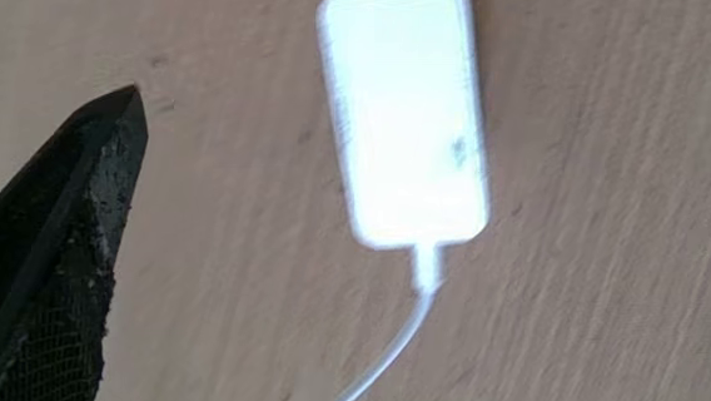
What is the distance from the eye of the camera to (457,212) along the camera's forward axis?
0.501 feet

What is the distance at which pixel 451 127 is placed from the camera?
14.5cm

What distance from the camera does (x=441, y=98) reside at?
0.470 feet

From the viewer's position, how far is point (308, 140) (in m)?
0.214

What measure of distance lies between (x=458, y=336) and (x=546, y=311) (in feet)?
0.077

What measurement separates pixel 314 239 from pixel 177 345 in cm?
4.9

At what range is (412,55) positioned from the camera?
14.0 cm

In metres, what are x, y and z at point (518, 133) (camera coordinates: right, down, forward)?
(0.041, -0.017, 0.205)

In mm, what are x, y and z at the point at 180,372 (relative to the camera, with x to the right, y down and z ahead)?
(-48, 47, 229)

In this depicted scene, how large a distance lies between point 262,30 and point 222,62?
14 mm

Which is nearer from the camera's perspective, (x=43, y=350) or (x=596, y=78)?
(x=43, y=350)

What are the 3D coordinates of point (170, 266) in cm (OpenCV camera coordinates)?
(-5.0, 1.8, 22.5)

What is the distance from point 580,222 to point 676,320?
0.034m

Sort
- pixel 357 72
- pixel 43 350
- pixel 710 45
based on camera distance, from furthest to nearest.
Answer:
pixel 710 45 > pixel 357 72 > pixel 43 350

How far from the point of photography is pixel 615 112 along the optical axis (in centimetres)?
20.0

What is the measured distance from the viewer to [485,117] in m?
0.206

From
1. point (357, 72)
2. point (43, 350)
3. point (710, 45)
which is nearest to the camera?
point (43, 350)

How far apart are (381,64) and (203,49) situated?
86mm

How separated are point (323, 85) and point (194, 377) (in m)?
0.088

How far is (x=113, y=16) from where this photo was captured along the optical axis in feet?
0.709

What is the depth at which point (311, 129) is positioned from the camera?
0.213 meters

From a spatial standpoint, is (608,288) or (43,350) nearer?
(43,350)

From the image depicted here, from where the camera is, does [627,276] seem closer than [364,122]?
No
